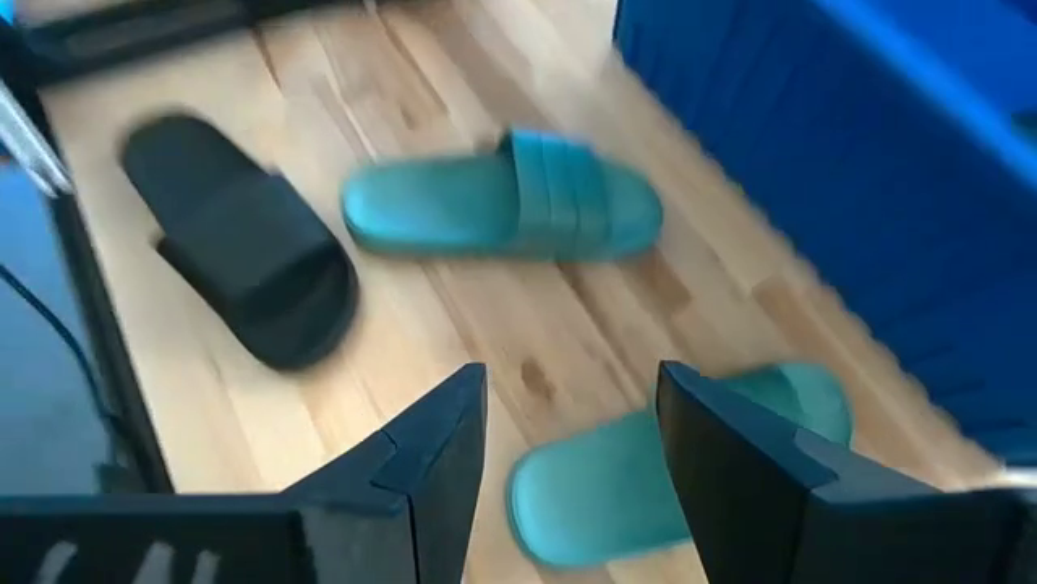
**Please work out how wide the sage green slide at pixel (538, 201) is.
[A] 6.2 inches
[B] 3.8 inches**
[B] 3.8 inches

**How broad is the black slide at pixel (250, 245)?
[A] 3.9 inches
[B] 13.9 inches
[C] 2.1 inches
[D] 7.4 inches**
[A] 3.9 inches

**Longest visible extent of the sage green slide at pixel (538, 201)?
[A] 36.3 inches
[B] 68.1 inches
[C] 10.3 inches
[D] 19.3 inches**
[C] 10.3 inches

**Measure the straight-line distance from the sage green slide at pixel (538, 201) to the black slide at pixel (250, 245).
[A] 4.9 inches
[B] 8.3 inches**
[B] 8.3 inches

